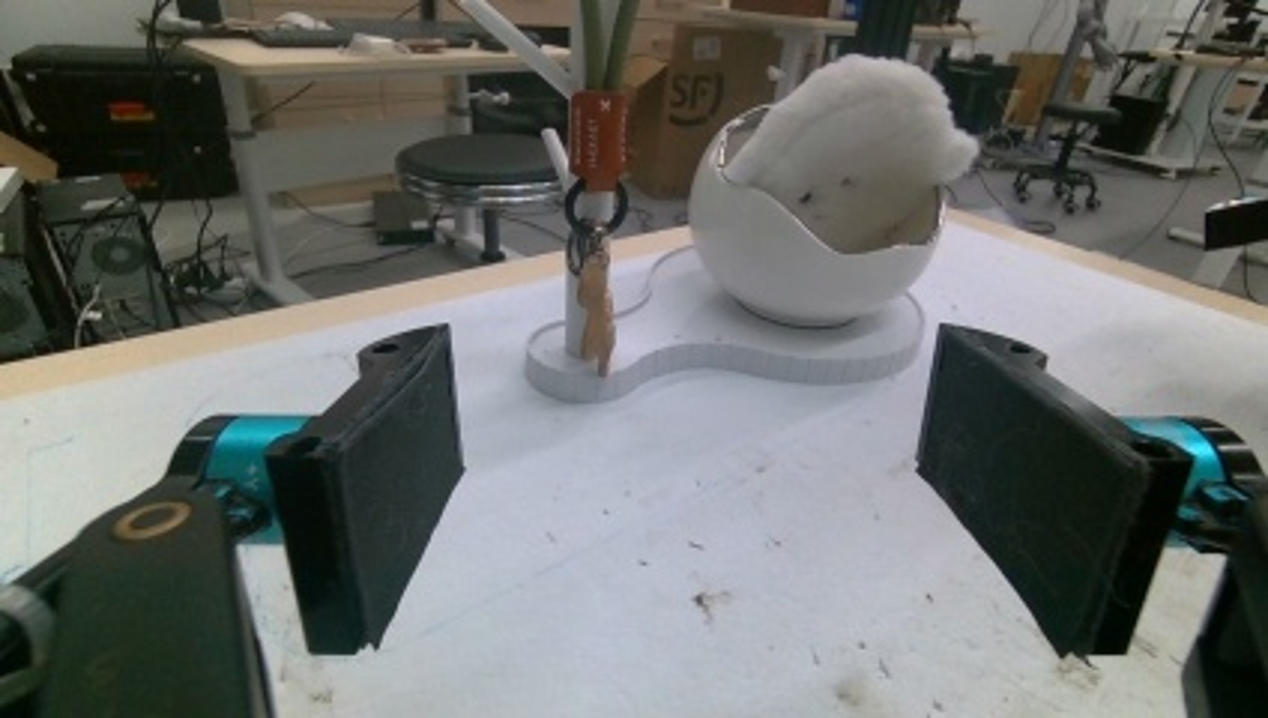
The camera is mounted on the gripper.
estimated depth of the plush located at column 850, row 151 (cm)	31.0
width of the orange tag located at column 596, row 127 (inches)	0.9
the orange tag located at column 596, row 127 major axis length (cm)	4.0
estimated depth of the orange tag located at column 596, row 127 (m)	0.255
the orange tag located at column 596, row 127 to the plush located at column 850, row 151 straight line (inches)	5.1
